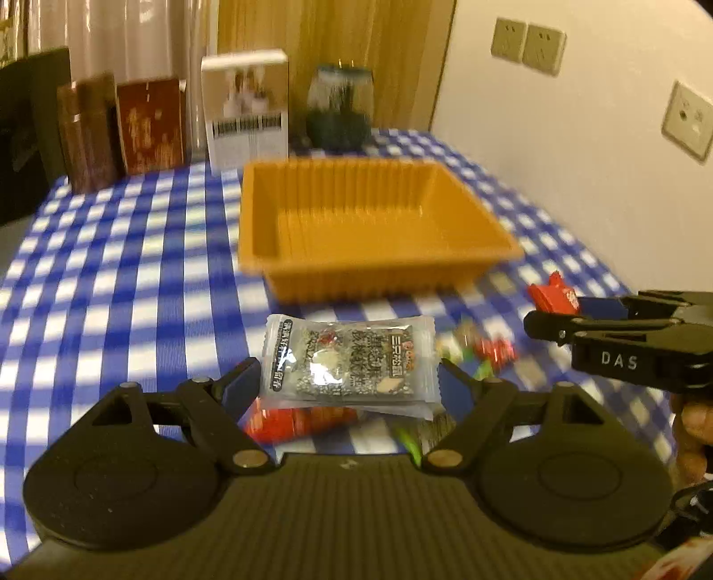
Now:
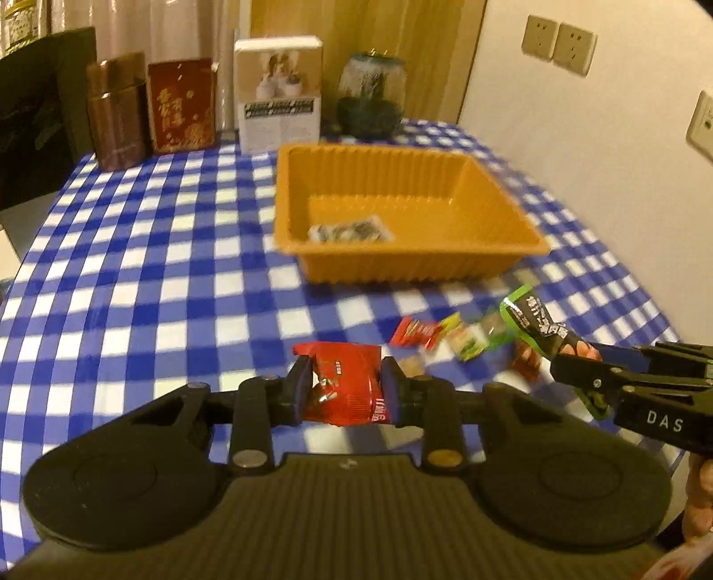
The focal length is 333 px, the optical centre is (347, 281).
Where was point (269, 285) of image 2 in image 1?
[237, 305]
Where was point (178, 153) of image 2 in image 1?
[148, 173]
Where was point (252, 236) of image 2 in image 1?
[220, 256]
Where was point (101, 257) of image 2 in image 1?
[74, 284]
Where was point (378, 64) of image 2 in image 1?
[345, 76]
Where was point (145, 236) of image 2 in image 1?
[115, 261]
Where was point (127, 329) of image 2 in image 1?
[99, 356]
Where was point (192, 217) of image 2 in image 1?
[161, 239]
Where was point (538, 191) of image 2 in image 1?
[513, 195]
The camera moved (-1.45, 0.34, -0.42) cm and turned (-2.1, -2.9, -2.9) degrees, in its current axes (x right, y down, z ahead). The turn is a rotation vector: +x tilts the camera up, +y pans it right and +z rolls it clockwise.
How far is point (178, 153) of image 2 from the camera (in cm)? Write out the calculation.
Match in image 1: (148, 173)
Lens distortion: too large to triangulate
Depth ≈ 48.6 cm
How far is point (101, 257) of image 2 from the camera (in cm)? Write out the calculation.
Match in image 1: (74, 284)
Lens distortion: too large to triangulate
Depth ≈ 30.2 cm
